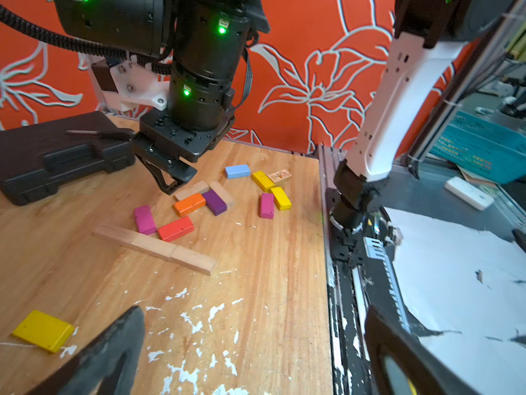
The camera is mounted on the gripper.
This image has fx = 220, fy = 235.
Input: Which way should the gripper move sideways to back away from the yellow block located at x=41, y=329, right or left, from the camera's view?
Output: right
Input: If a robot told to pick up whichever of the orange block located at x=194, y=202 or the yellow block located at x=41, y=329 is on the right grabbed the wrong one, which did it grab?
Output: the yellow block
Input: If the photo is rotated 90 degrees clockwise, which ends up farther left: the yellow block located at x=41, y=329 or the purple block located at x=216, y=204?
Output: the yellow block
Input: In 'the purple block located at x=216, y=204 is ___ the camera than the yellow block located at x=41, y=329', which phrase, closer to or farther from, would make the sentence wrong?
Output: closer to
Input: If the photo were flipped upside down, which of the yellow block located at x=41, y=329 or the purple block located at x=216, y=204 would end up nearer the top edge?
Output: the yellow block
